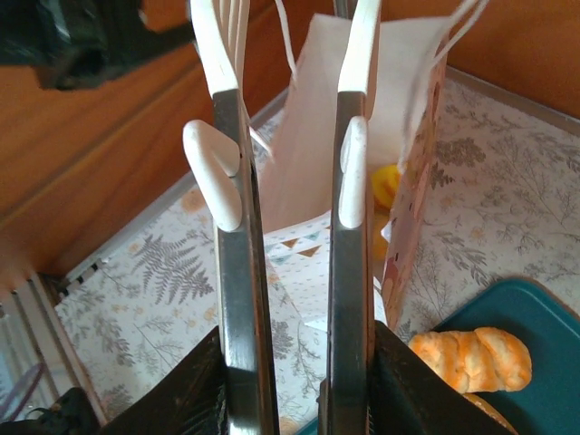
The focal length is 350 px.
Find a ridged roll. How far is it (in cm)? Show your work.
Position in the image: (471, 358)
Edges: (469, 331), (472, 392)
Size in pixels = √((472 − 469)² + (392 − 331)²) = 61 px
True size ≈ 5.7 cm
Depth = focal length × true size / size in pixels = 350 × 5.7 / 61 = 32.7 cm
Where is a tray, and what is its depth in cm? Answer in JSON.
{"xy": [535, 308], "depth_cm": 38.6}
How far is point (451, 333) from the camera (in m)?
0.359
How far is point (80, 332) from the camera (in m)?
0.512
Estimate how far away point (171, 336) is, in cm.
47.7
